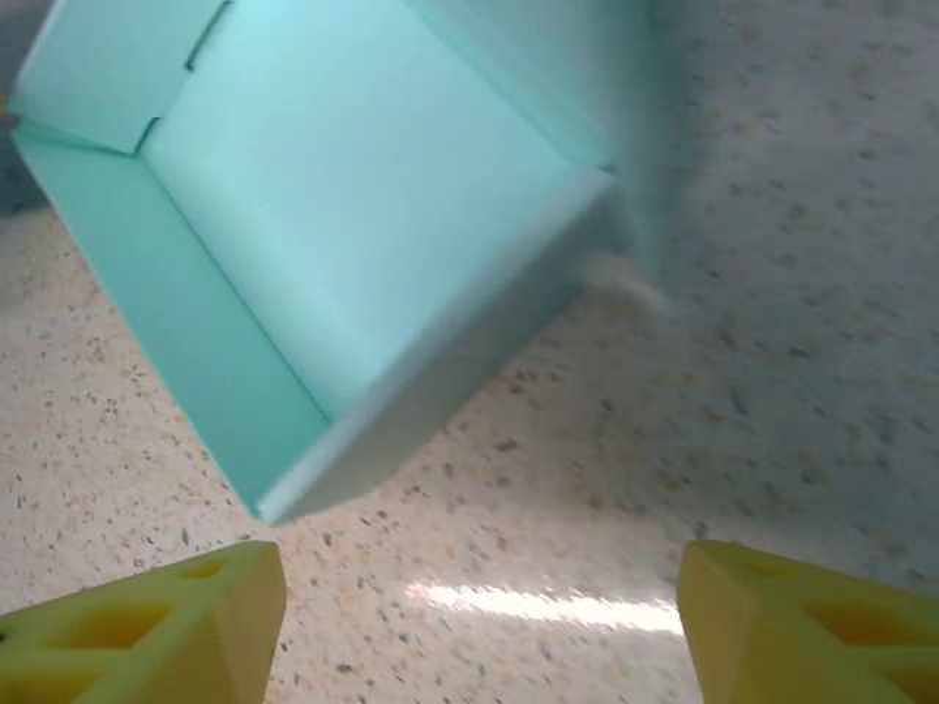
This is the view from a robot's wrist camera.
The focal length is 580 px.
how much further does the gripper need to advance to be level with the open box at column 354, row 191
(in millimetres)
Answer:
98 mm
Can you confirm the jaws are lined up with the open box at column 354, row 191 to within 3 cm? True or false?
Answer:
False
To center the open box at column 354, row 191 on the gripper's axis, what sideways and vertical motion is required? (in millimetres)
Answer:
Left: 35 mm, then up: 43 mm
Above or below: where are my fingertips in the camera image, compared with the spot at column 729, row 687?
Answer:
Above
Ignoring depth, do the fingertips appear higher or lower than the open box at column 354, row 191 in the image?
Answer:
Lower
